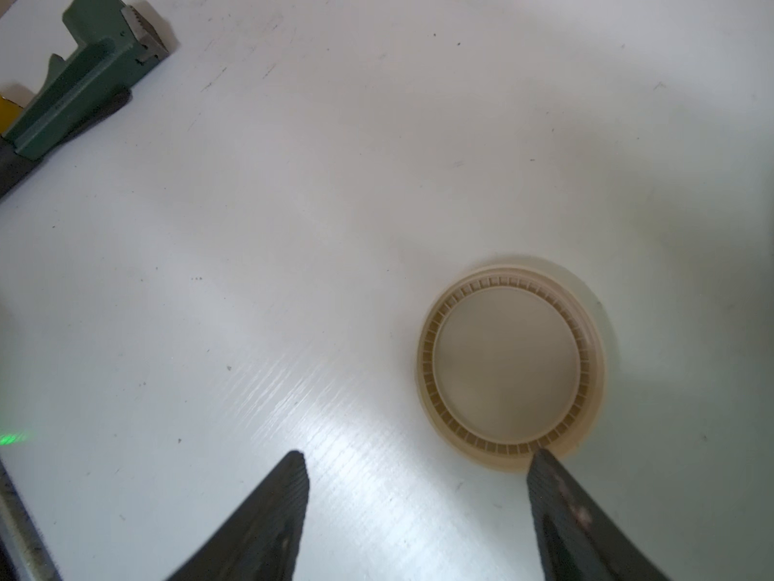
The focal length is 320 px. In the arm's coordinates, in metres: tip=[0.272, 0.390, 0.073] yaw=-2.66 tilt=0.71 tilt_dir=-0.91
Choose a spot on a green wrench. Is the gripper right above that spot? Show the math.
Green wrench: at (86, 66)
Where the gripper would land: (433, 433)
Offset right in the image ~ -0.228 m
Offset up in the image ~ 0.207 m
Image right, in the arm's axes = (cos(yaw), sin(yaw)) = (cos(-2.66), sin(-2.66)) = (-0.886, -0.463)
Image up, in the arm's axes = (-sin(yaw), cos(yaw)) = (0.463, -0.886)
Move = offset right * image right + offset up * image up = -0.228 * (-0.886, -0.463) + 0.207 * (0.463, -0.886) = (0.298, -0.078) m
Goal = tip + move = (0.272, 0.390) + (0.298, -0.078) = (0.570, 0.312) m
Length of the move = sqrt(0.298**2 + (-0.078)**2) = 0.308 m
Lined up (within 0.02 m)? 0.308 >= 0.02, so no
